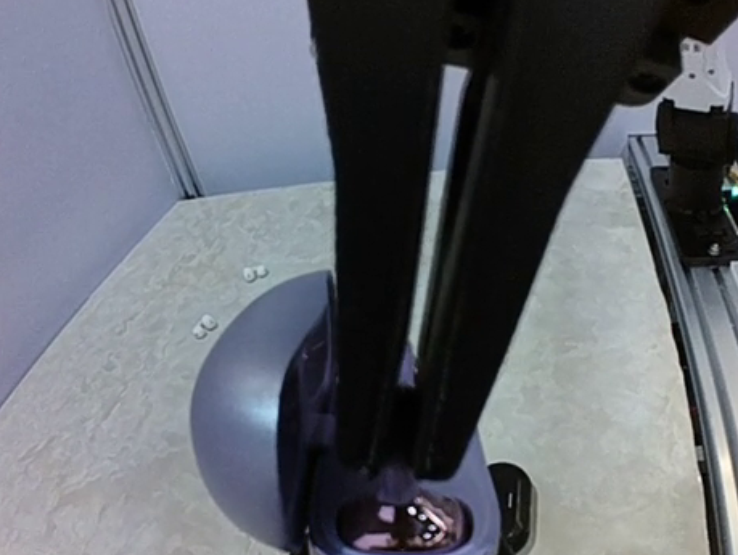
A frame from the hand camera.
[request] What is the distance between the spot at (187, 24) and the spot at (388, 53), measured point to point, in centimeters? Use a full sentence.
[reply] Measured point to point, the spot at (187, 24) and the spot at (388, 53) are 86.6 cm apart.
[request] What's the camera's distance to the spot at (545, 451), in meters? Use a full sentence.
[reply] Seen from the camera, the spot at (545, 451) lies at a depth of 0.352 m.
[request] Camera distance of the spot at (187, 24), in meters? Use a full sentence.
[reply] The spot at (187, 24) appears at a camera distance of 0.771 m.
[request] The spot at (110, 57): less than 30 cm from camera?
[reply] nope
